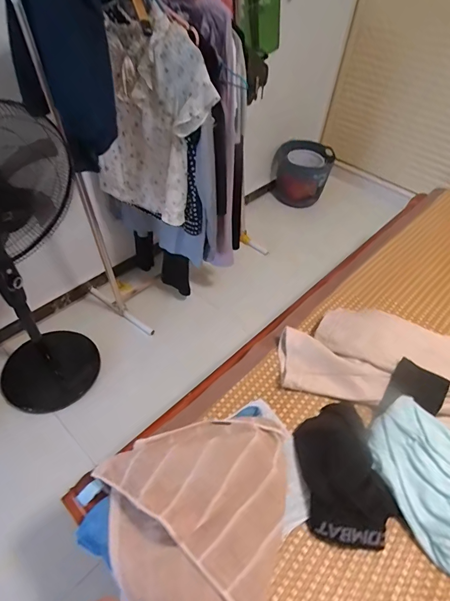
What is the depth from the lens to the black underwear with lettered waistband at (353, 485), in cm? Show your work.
Opposite edges: (321, 408), (379, 549)
Real size across the line of sight ≈ 29.5 cm
Apparent size = √((379 − 321)² + (549 − 408)²) = 152 px
Focal length ≈ 370 px
Depth = focal length × real size / apparent size = 370 × 29.5 / 152 = 71.8 cm
